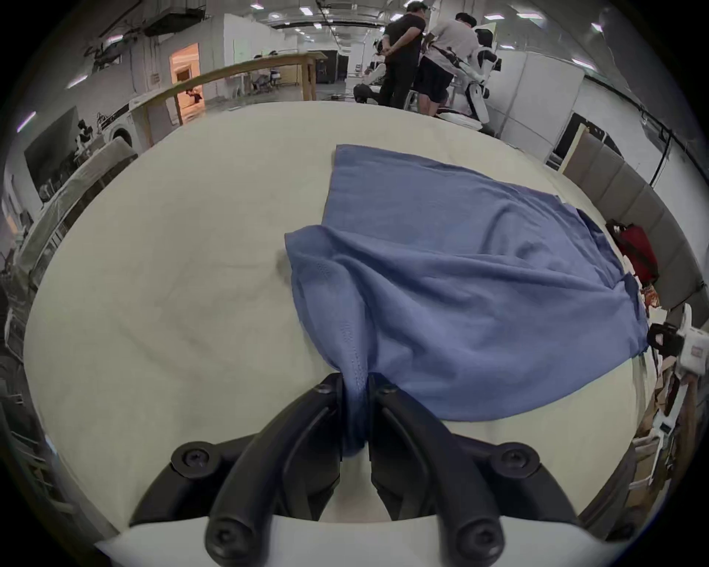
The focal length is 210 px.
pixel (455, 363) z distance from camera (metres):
0.129
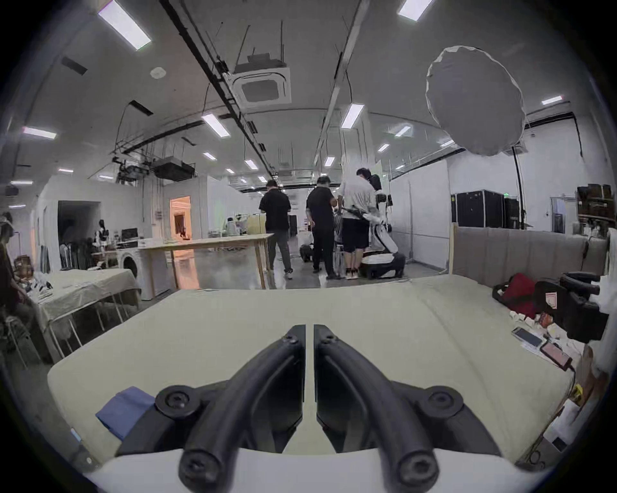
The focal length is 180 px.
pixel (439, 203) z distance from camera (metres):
2.369
